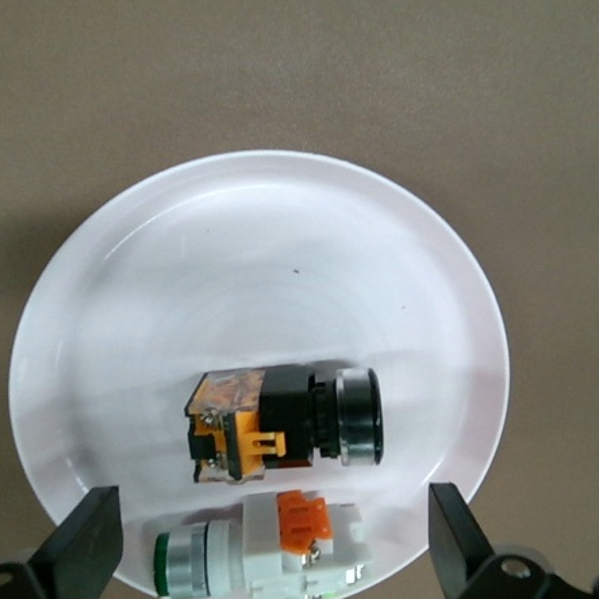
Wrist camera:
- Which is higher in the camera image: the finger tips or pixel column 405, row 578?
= the finger tips
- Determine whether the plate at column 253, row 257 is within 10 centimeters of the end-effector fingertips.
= yes
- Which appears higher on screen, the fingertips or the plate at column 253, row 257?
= the plate at column 253, row 257
